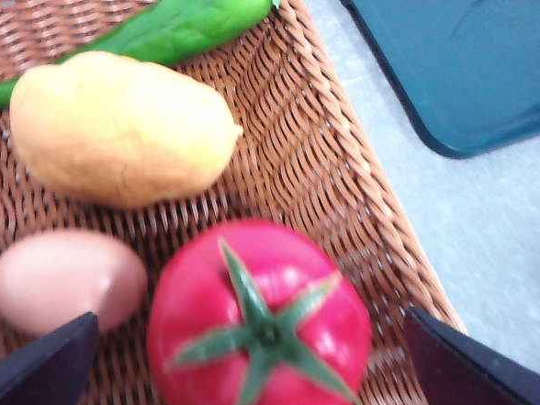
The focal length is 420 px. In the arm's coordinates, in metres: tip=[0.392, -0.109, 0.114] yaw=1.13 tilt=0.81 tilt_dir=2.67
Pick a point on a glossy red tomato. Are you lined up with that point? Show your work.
Glossy red tomato: pixel (259, 328)
Going straight down, the gripper lands at: (255, 325)
Error right in the image ≈ 0.001 m
Error up in the image ≈ 0.000 m
Image right, in the arm's axes = (cos(yaw), sin(yaw)) = (cos(1.13), sin(1.13)) = (0.427, 0.904)
Image up, in the arm's axes = (-sin(yaw), cos(yaw)) = (-0.904, 0.427)
Move = error right × image right + error up × image up = 0.001 × (0.427, 0.904) + 0.000 × (-0.904, 0.427) = (0.000, 0.001) m
New position = tip + move = (0.392, -0.109) + (0.000, 0.001) = (0.392, -0.108) m
Distance to move = √(0.000² + 0.001²) = 0.001 m
Lined up (within 0.02 m)? 0.001 < 0.02, so yes
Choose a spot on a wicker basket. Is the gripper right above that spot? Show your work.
Wicker basket: pixel (304, 170)
Going straight down, the gripper lands at: (255, 325)
Error right in the image ≈ 0.026 m
Error up in the image ≈ 0.082 m
Image right, in the arm's axes = (cos(yaw), sin(yaw)) = (cos(1.13), sin(1.13)) = (0.427, 0.904)
Image up, in the arm's axes = (-sin(yaw), cos(yaw)) = (-0.904, 0.427)
Move = error right × image right + error up × image up = 0.026 × (0.427, 0.904) + 0.082 × (-0.904, 0.427) = (-0.063, 0.059) m
New position = tip + move = (0.392, -0.109) + (-0.063, 0.059) = (0.329, -0.050) m
Distance to move = √((-0.063)² + 0.059²) = 0.086 m
Lined up (within 0.02 m)? 0.086 ≥ 0.02, so no
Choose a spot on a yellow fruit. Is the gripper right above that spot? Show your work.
Yellow fruit: pixel (114, 130)
Going straight down, the gripper lands at: (255, 325)
Error right in the image ≈ -0.055 m
Error up in the image ≈ 0.077 m
Image right, in the arm's axes = (cos(yaw), sin(yaw)) = (cos(1.13), sin(1.13)) = (0.427, 0.904)
Image up, in the arm's axes = (-sin(yaw), cos(yaw)) = (-0.904, 0.427)
Move = error right × image right + error up × image up = -0.055 × (0.427, 0.904) + 0.077 × (-0.904, 0.427) = (-0.093, -0.017) m
New position = tip + move = (0.392, -0.109) + (-0.093, -0.017) = (0.299, -0.126) m
Distance to move = √((-0.093)² + (-0.017)²) = 0.095 m
Lined up (within 0.02 m)? 0.095 ≥ 0.02, so no
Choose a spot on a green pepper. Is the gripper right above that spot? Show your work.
Green pepper: pixel (171, 31)
Going straight down, the gripper lands at: (255, 325)
Error right in the image ≈ -0.038 m
Error up in the image ≈ 0.144 m
Image right, in the arm's axes = (cos(yaw), sin(yaw)) = (cos(1.13), sin(1.13)) = (0.427, 0.904)
Image up, in the arm's axes = (-sin(yaw), cos(yaw)) = (-0.904, 0.427)
Move = error right × image right + error up × image up = -0.038 × (0.427, 0.904) + 0.144 × (-0.904, 0.427) = (-0.146, 0.027) m
New position = tip + move = (0.392, -0.109) + (-0.146, 0.027) = (0.246, -0.082) m
Distance to move = √((-0.146)² + 0.027²) = 0.148 m
Lined up (within 0.02 m)? 0.148 ≥ 0.02, so no
